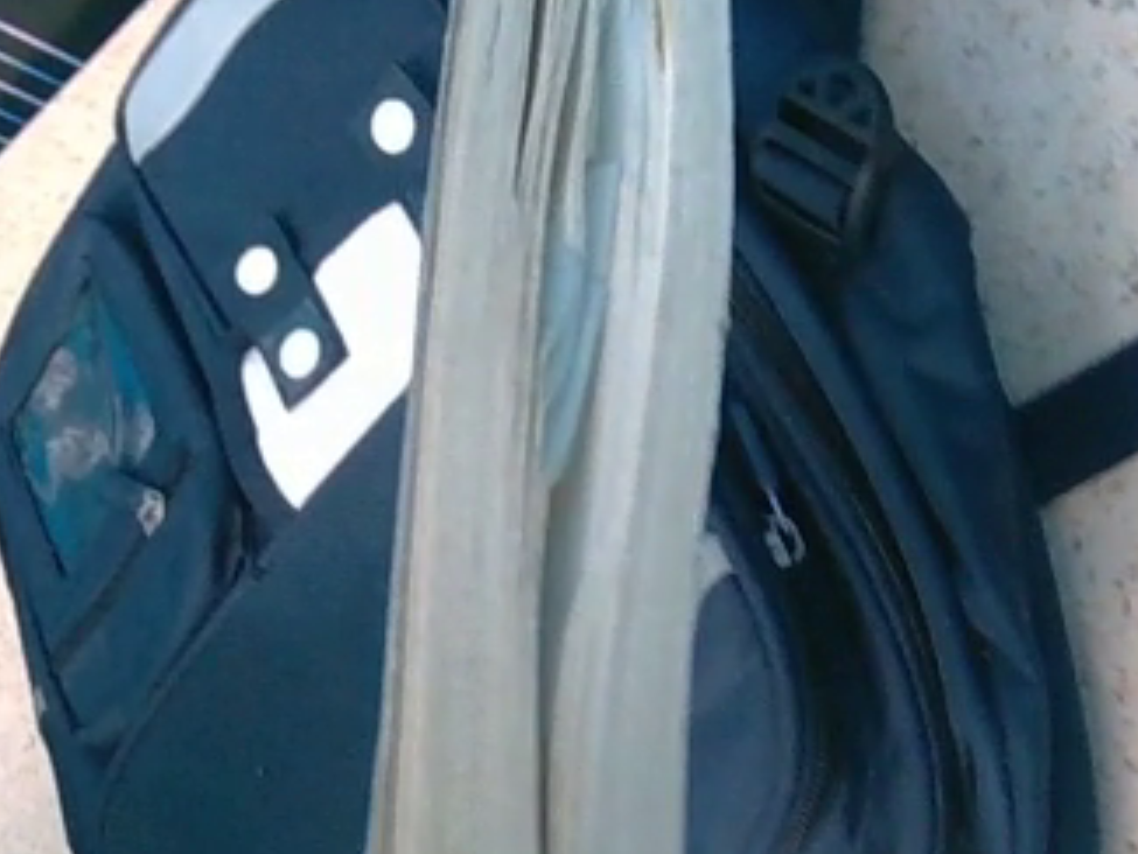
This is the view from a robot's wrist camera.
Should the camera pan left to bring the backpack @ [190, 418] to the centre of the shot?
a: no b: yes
b

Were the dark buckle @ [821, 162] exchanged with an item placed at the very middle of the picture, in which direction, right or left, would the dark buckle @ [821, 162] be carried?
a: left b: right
a

